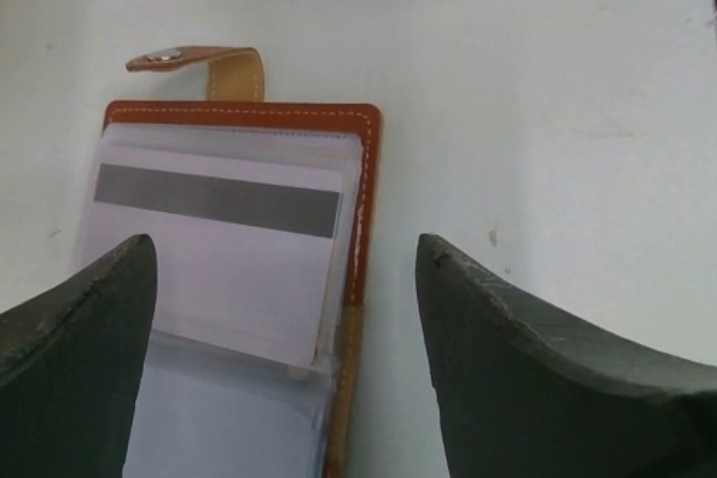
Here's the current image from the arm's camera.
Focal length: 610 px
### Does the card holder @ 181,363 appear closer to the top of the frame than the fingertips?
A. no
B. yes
A. no

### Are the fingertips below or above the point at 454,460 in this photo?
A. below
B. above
B. above

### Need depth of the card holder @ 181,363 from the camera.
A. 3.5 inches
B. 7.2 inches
B. 7.2 inches

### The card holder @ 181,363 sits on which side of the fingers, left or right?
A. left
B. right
A. left

